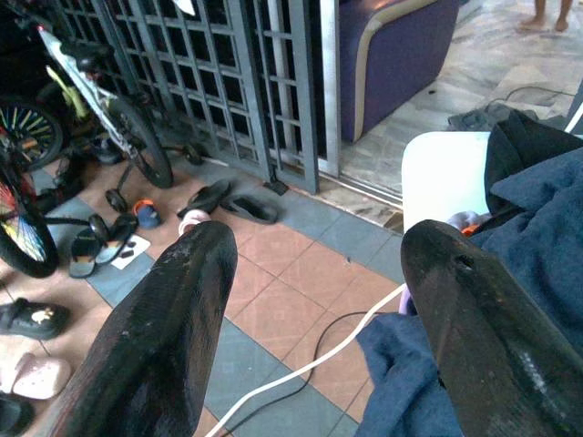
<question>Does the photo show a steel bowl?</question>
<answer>no</answer>
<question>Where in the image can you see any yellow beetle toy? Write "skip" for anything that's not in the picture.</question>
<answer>skip</answer>
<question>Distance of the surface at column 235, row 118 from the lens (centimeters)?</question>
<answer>132 cm</answer>
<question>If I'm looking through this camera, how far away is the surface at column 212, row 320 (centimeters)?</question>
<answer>8 cm</answer>
